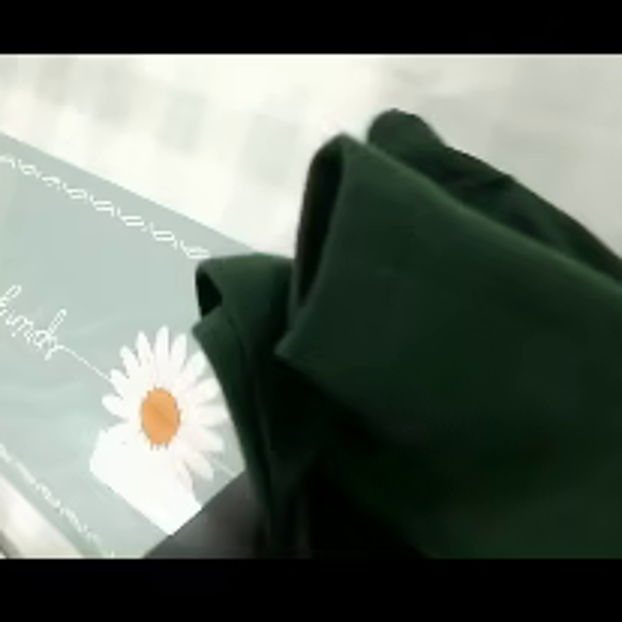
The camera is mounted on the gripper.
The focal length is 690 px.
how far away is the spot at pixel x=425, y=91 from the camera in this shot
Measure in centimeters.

approx. 36.9 cm

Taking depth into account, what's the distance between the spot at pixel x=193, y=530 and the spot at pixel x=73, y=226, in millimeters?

approx. 420 mm

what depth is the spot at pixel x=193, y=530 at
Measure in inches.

approx. 5.6 in

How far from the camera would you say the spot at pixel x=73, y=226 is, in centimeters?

approx. 51.7 cm

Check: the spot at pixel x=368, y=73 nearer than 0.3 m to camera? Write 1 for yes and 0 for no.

0

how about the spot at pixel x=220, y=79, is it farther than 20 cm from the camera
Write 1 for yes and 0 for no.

1

